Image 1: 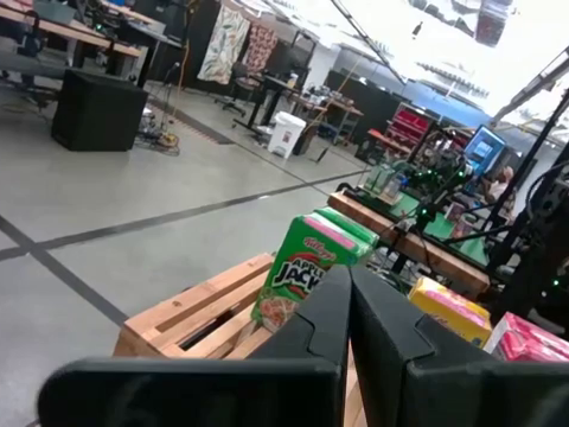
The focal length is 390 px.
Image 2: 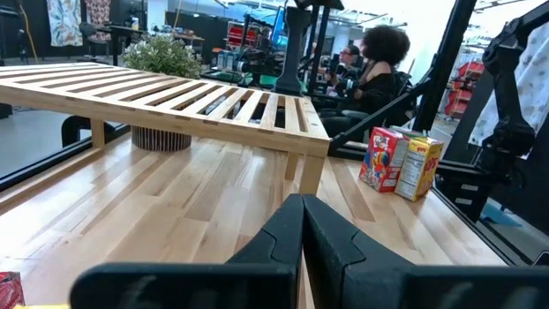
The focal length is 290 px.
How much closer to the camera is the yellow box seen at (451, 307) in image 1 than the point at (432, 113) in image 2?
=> 0.40m.
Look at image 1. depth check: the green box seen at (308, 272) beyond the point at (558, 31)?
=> No.
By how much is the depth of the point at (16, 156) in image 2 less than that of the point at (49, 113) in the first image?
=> 1.37m.
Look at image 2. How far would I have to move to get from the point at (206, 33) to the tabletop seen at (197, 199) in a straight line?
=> 3.78m.
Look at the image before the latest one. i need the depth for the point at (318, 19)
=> 5.26m.
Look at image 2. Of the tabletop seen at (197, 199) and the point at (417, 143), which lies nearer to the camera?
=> The tabletop seen at (197, 199).
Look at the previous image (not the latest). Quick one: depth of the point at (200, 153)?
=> 4.26m.
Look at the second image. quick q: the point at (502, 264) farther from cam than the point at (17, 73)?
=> Yes.
